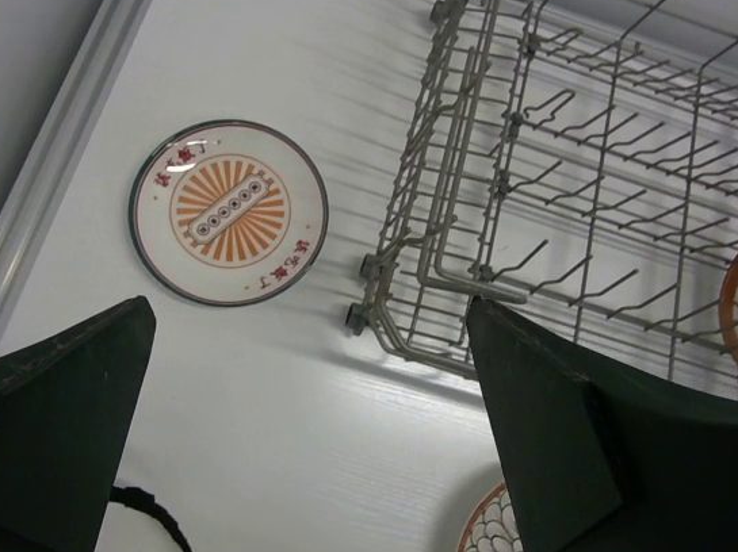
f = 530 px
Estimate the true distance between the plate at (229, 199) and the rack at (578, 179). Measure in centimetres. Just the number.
40.2
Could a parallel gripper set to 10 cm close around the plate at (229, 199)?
No.
